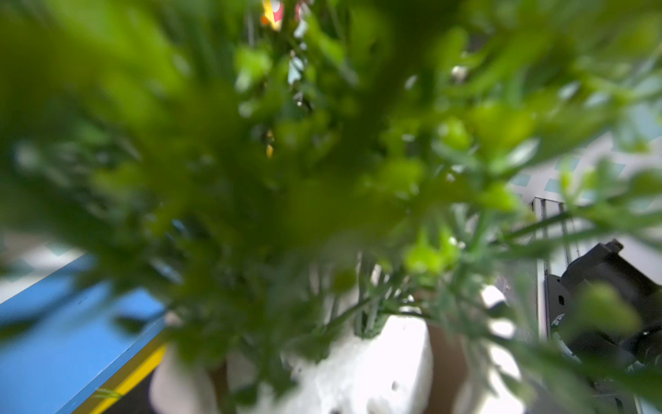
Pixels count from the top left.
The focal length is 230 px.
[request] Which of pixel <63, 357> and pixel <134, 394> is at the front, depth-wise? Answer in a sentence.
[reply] Pixel <134, 394> is nearer the lens.
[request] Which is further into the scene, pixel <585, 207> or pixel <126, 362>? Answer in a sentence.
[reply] Pixel <126, 362> lies farther out.
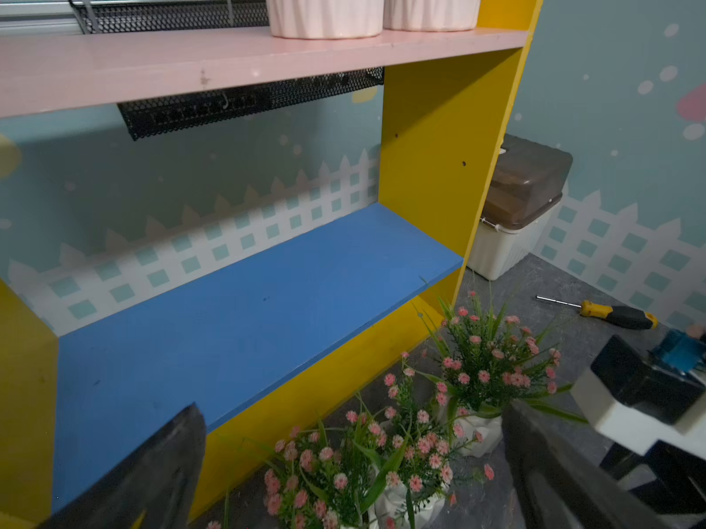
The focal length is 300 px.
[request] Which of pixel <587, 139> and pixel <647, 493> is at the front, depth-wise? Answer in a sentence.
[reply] Pixel <647, 493> is nearer the lens.
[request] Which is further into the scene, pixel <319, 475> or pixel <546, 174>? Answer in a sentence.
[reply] Pixel <546, 174> lies farther out.
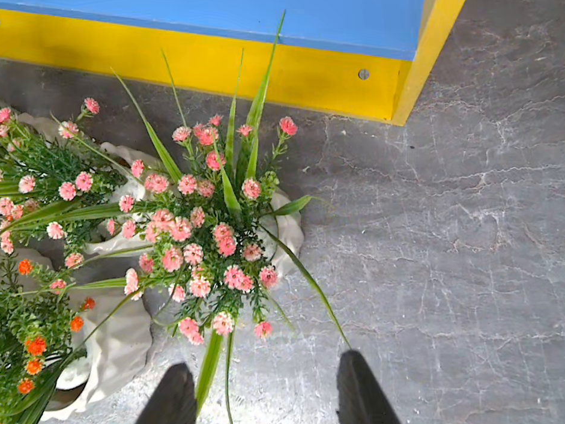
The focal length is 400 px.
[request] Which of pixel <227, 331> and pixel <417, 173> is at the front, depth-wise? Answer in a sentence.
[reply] Pixel <227, 331> is nearer the lens.
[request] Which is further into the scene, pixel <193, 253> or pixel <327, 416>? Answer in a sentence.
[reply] Pixel <327, 416> lies farther out.
